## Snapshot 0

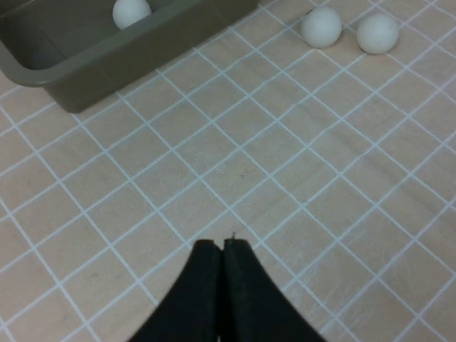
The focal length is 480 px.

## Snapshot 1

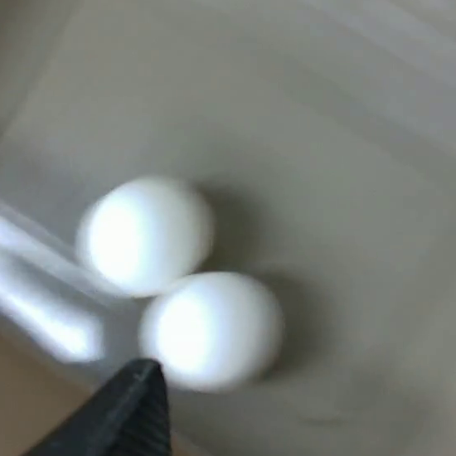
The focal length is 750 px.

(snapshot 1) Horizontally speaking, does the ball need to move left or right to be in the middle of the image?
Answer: Right.
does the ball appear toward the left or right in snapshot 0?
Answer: Right.
